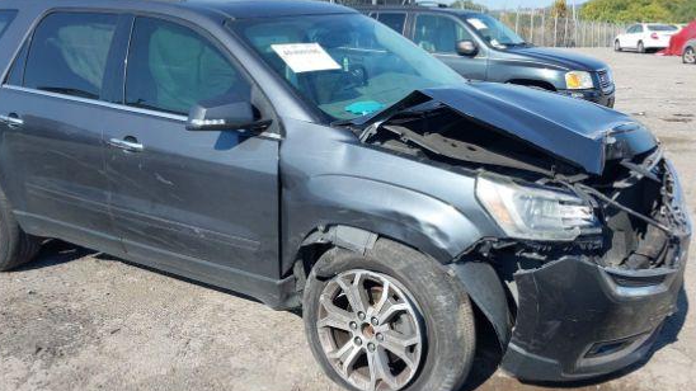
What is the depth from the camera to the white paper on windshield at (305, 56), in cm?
372.1
